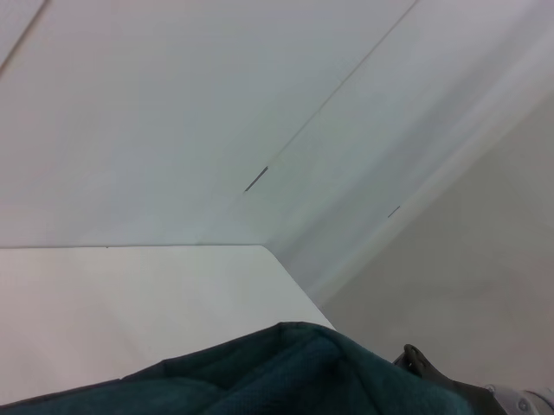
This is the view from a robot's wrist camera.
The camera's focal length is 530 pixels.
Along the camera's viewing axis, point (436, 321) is 169.6 cm out.
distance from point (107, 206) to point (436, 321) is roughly 141.3 cm
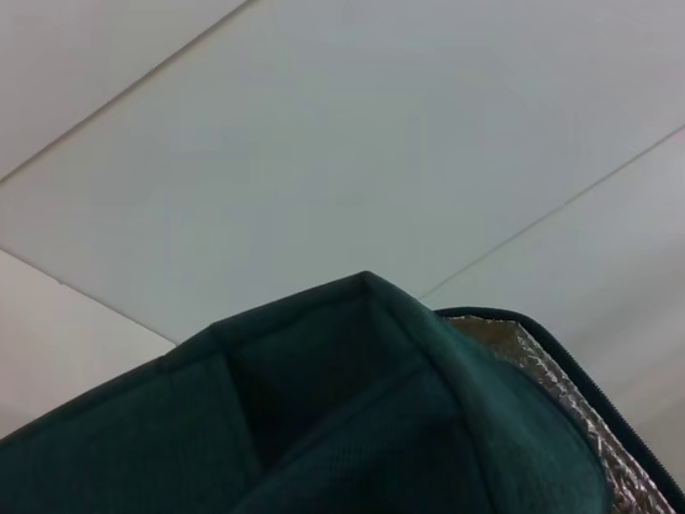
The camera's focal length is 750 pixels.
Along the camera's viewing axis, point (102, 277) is 47.5 cm out.
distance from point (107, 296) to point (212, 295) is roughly 8.0 cm
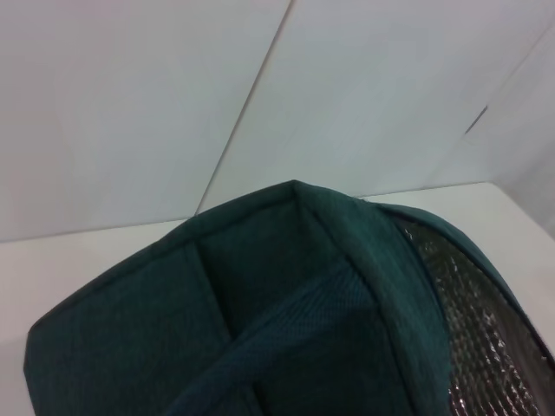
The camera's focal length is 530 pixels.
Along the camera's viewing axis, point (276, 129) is 49.1 cm out.
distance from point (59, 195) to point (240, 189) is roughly 18.1 cm
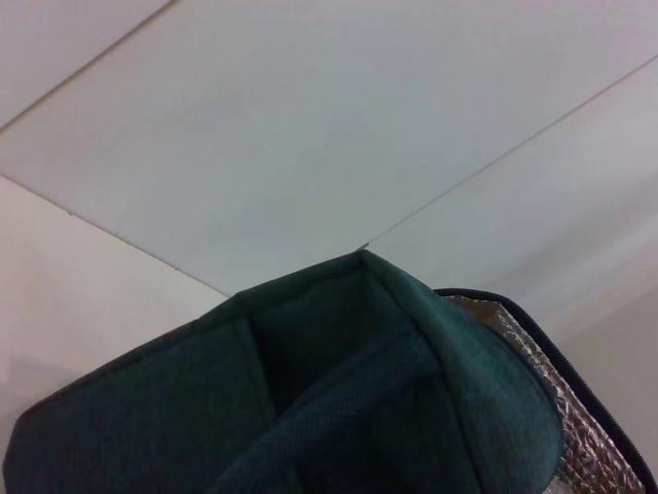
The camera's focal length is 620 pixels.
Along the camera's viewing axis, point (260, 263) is 61.9 cm out.
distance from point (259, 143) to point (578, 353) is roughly 144.9 cm
